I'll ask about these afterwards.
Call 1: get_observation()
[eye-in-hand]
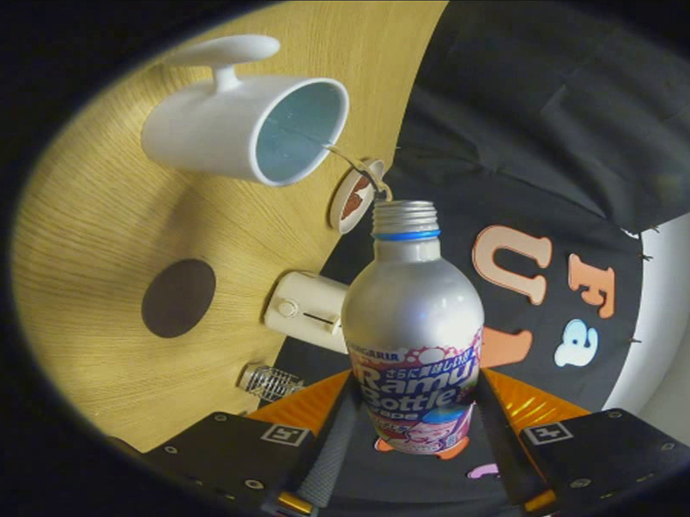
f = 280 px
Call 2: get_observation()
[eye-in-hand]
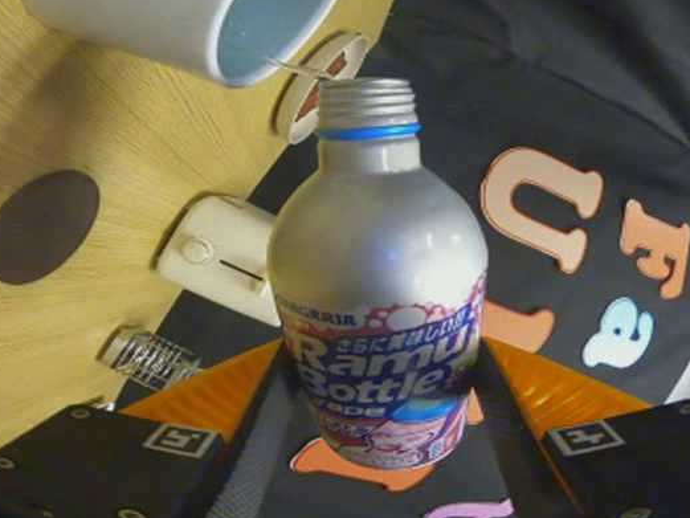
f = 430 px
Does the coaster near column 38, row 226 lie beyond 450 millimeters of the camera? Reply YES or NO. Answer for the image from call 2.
NO.

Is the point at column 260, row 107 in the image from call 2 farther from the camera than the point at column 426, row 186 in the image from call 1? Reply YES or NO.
NO.

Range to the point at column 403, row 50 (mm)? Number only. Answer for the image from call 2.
774

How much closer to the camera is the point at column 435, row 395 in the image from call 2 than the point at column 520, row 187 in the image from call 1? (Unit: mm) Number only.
638

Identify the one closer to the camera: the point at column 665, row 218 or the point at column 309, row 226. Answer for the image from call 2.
point at column 309, row 226

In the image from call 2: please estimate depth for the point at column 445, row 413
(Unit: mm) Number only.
138

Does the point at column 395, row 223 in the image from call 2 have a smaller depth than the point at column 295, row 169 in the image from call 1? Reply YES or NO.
YES.

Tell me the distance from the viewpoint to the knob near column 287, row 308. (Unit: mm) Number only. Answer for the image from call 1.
463

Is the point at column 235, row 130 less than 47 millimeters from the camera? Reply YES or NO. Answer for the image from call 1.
NO.

